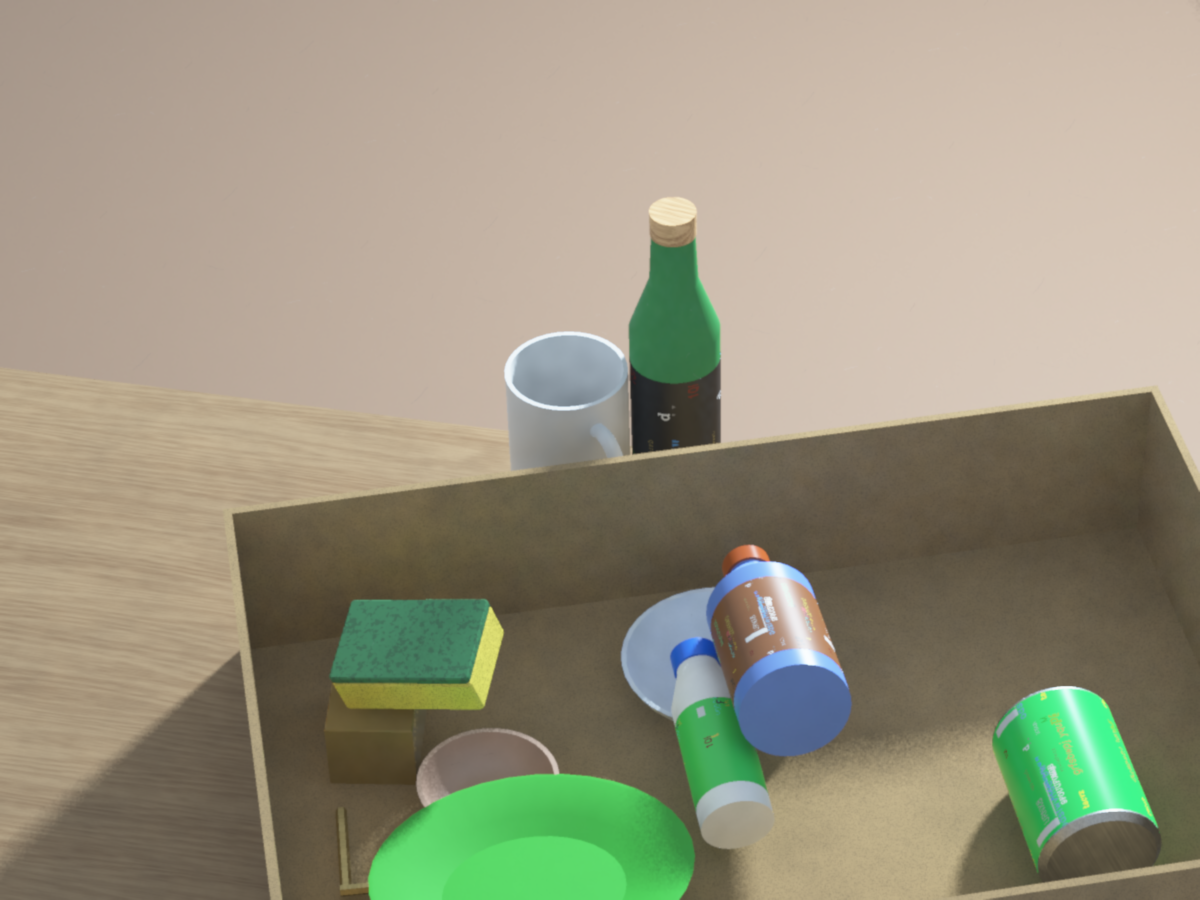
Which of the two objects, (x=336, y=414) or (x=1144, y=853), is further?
(x=336, y=414)

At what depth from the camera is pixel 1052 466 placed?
2.073 metres

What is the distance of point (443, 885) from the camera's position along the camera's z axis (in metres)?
1.853

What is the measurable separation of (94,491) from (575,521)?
362 mm

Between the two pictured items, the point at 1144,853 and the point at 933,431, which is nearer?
the point at 1144,853

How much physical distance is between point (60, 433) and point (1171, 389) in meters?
1.640

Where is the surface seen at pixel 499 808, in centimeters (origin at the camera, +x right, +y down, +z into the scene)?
(-6.0, 21.3, 190.1)

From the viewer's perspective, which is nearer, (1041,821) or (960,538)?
(1041,821)

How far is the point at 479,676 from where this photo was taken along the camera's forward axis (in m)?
1.910

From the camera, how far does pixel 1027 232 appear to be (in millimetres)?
3749

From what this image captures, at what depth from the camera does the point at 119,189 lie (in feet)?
12.678

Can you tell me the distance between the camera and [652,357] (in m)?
2.063

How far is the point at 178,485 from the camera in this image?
7.167 feet

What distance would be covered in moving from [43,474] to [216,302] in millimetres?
1505

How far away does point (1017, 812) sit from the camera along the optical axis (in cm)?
188.3

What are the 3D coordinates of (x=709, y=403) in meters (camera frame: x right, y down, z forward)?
(0.072, -0.030, 2.096)

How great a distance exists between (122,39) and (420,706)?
234.8 cm

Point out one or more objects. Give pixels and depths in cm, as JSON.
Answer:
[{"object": "can", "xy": [1074, 786], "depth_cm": 184.7}]
